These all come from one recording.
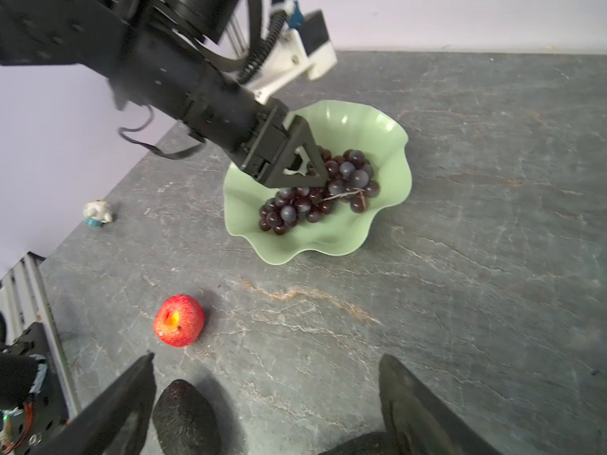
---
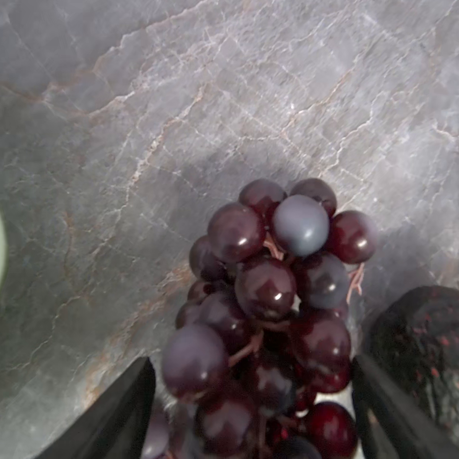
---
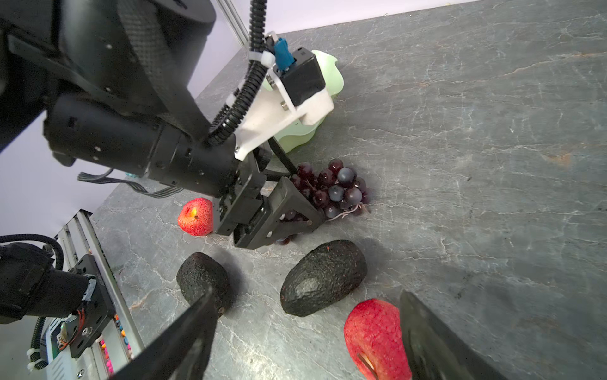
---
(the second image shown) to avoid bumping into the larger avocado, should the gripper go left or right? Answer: left
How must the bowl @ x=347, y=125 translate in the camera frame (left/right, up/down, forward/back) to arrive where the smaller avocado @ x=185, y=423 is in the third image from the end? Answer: left: 18.2 centimetres, down: 29.0 centimetres, back: 11.1 centimetres
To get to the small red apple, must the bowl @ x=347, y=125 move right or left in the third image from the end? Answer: left
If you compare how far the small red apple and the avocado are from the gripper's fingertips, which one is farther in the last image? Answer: the small red apple
